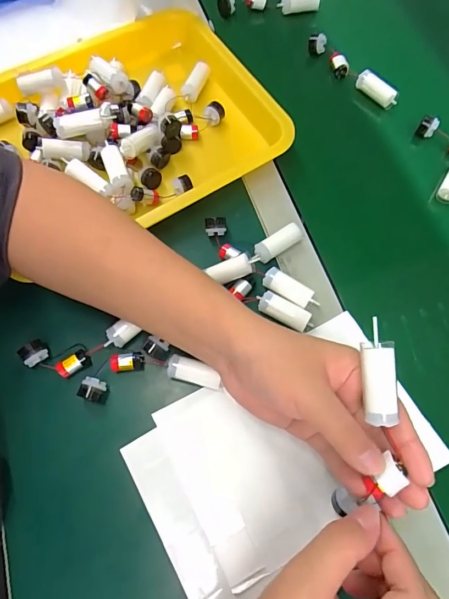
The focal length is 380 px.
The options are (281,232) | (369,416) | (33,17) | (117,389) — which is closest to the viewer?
(369,416)

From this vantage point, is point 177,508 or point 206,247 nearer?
point 177,508

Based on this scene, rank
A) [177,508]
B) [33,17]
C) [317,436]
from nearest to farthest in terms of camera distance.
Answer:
[317,436]
[177,508]
[33,17]

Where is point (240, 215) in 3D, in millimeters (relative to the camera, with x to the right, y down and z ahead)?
(17, -91, 413)

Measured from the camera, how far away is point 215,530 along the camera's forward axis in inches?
12.06

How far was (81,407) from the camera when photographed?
342 mm

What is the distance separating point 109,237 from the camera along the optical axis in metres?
0.272

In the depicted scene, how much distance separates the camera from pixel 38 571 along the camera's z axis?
11.88 inches

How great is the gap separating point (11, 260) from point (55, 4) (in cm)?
45.7

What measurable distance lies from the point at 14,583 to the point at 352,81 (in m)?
0.629

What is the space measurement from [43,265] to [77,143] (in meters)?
0.185

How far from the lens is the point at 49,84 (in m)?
0.431

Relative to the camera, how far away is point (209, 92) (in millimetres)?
476

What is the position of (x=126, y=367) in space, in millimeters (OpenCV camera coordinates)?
(-88, 61, 341)

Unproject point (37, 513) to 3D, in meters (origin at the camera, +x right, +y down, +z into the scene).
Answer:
(-0.156, 0.178, 0.317)

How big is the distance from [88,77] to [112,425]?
1.255 feet

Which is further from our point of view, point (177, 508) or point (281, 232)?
point (281, 232)

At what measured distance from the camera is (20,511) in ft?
1.032

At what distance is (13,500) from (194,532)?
6.01 inches

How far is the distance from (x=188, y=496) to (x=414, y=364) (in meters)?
0.237

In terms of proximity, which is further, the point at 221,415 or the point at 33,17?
the point at 33,17

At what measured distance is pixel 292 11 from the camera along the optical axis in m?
0.537

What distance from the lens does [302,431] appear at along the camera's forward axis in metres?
0.284
